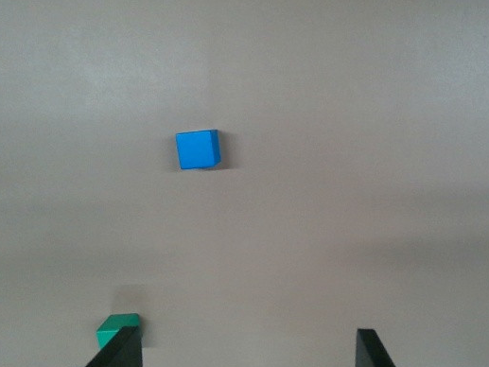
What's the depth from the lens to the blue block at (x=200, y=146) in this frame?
Looks like 49.4 centimeters.
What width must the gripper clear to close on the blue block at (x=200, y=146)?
5.5 centimeters or so.
